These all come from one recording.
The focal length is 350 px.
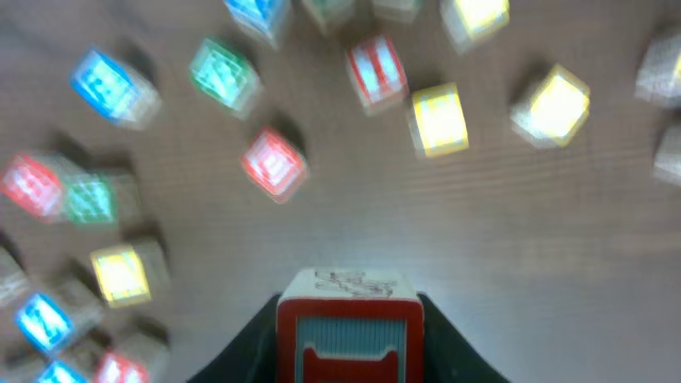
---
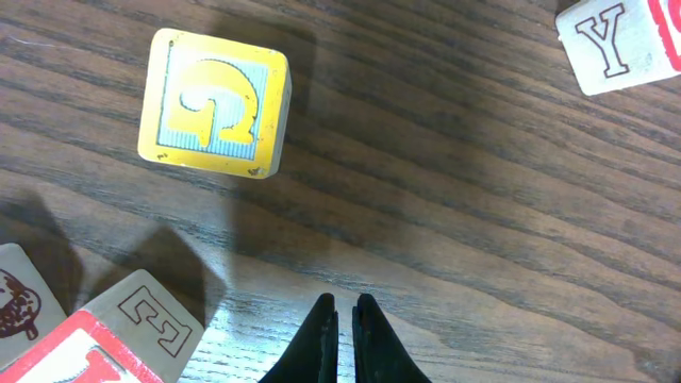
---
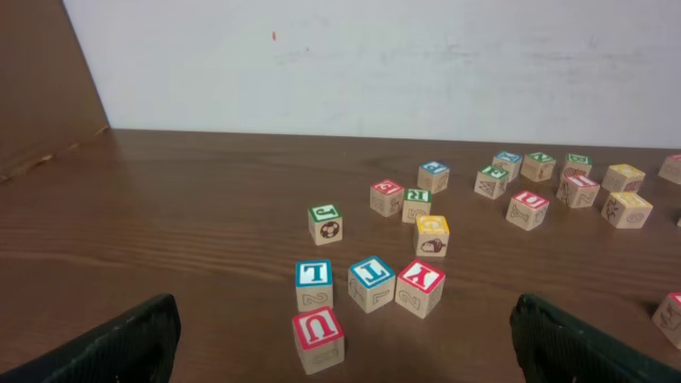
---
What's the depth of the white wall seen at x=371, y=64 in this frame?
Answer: 561 mm.
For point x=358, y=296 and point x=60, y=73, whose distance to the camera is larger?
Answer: Point x=60, y=73.
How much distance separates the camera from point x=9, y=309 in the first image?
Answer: 265 mm.
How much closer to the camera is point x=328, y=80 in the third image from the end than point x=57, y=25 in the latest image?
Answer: 315 mm.
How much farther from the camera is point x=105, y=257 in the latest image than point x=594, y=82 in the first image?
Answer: 103 mm.
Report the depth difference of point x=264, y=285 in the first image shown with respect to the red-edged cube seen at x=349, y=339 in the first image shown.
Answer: 193 mm.
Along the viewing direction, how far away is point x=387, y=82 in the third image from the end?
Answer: 222 mm.
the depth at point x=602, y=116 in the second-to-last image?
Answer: 123 mm.
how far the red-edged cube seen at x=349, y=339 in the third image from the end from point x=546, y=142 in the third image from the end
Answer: 247 mm.
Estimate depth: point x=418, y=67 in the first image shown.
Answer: 251 mm.
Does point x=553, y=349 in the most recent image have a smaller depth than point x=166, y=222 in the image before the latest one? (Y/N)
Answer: Y.
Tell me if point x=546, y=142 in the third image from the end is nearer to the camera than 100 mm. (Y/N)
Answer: N.
